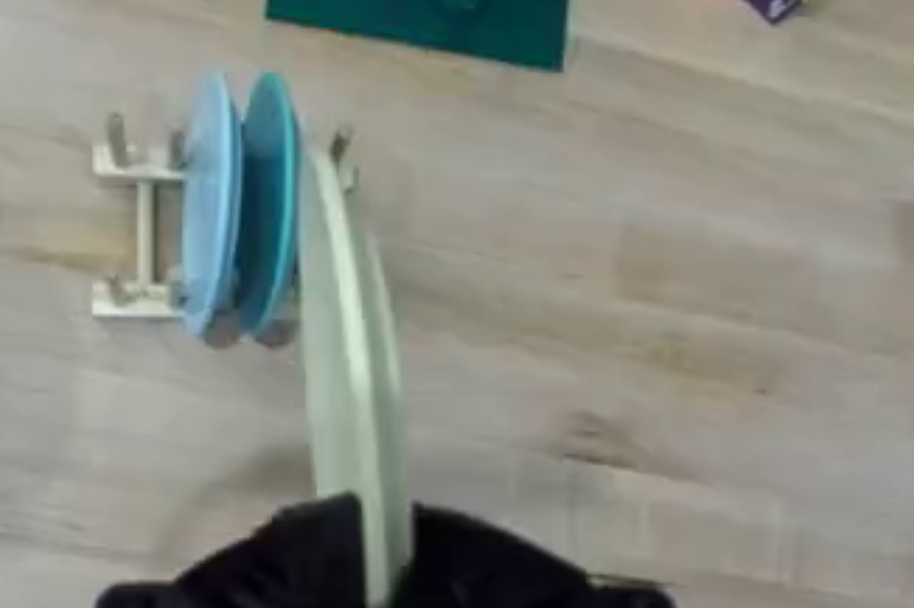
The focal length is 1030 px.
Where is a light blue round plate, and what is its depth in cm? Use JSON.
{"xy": [214, 138], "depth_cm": 42.9}
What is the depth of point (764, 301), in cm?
56.6
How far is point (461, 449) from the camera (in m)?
0.530
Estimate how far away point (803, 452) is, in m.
0.565
